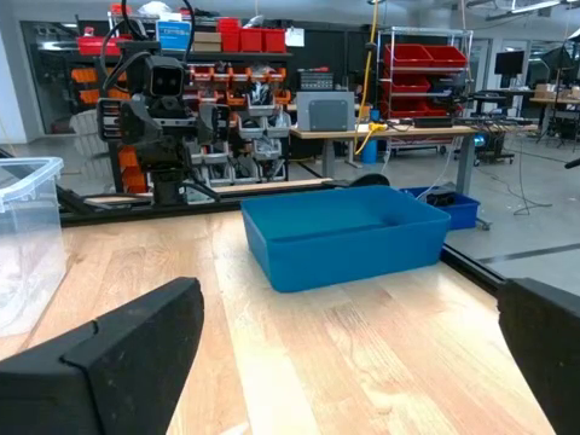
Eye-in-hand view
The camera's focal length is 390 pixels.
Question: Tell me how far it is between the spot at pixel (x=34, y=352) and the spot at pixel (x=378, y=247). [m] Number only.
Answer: 0.434

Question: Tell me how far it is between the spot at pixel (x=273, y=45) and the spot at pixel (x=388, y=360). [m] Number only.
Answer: 2.140

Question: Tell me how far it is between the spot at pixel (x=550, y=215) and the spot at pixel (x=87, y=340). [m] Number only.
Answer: 3.620

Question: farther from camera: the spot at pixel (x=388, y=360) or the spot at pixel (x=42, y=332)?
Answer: spot at pixel (x=42, y=332)

